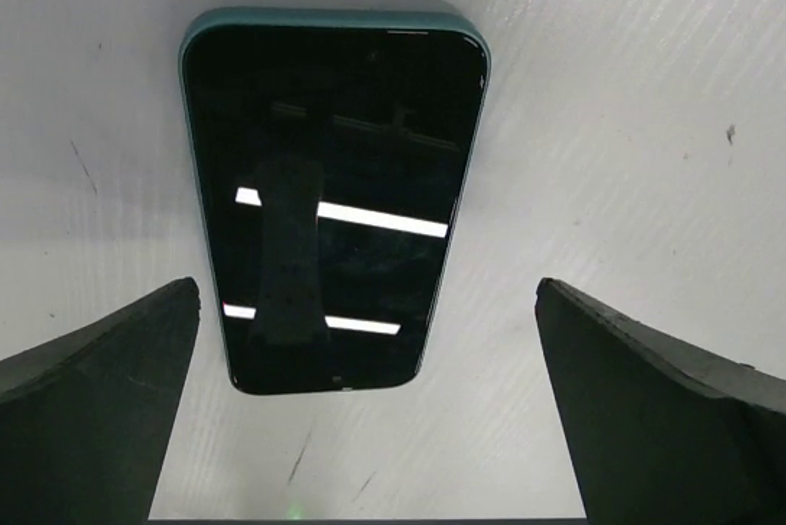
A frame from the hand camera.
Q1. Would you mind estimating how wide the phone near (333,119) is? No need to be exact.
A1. 7 cm

